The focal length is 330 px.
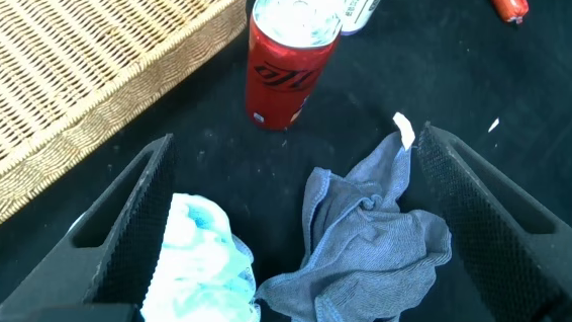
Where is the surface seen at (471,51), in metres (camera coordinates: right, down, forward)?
(0.217, -0.129, 0.386)

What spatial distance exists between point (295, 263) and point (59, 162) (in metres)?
0.221

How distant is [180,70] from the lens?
0.302 m

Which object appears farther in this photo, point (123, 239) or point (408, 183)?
point (408, 183)

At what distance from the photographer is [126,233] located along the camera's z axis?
7.9cm

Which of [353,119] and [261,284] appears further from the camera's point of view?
[353,119]

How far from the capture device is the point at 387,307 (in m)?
0.270

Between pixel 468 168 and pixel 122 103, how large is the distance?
10.32 inches

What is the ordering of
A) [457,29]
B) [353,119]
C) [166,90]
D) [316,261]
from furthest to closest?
[457,29] → [353,119] → [166,90] → [316,261]

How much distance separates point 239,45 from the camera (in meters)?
0.340

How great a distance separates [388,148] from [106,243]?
0.288 m

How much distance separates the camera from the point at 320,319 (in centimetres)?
27.3

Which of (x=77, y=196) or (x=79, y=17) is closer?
(x=77, y=196)

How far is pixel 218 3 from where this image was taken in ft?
0.893

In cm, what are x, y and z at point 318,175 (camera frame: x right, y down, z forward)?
(2.9, 1.3, 29.4)

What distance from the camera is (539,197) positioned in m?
0.358

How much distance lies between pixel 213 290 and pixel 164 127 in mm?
170

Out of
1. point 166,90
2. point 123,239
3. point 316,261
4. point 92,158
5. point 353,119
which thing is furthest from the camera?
point 353,119

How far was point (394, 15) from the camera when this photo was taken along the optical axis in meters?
0.379

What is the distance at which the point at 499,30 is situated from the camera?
0.400 m

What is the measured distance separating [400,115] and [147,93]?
240 millimetres

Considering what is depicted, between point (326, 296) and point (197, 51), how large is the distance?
0.243m

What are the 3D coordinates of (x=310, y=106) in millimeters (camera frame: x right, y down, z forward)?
(25, -55, 334)
